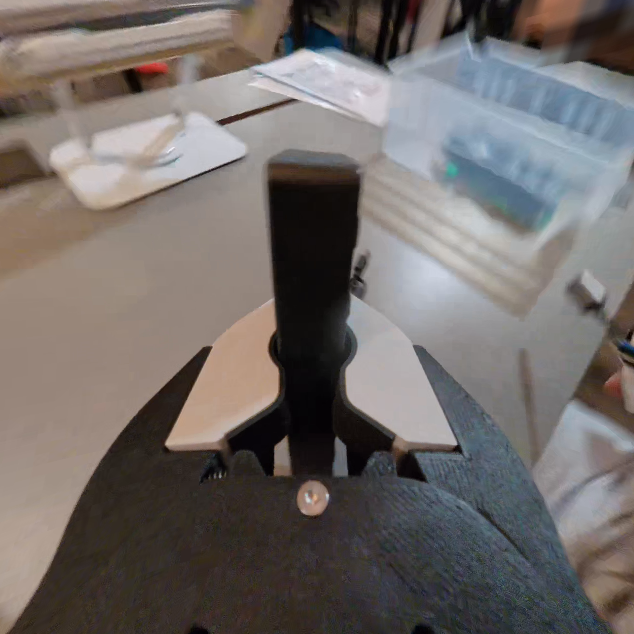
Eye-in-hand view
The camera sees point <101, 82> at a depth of 2.100 m.
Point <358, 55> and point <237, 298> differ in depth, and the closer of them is point <237, 298>.
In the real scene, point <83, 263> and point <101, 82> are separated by 2.952 m, point to point.
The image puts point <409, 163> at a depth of 0.404 m.
